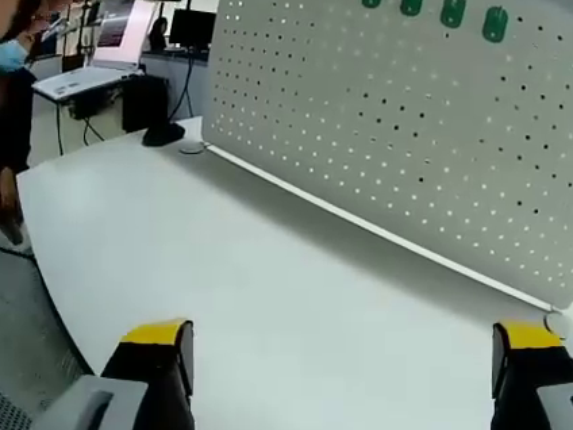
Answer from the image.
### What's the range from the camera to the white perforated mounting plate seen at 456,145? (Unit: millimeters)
281 millimeters

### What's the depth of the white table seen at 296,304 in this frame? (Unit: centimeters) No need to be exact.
27 centimeters

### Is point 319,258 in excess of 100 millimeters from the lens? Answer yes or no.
yes

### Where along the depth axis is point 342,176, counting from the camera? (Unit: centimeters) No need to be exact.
39 centimeters

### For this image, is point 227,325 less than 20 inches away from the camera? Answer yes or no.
yes

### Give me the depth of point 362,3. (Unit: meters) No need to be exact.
0.27 meters

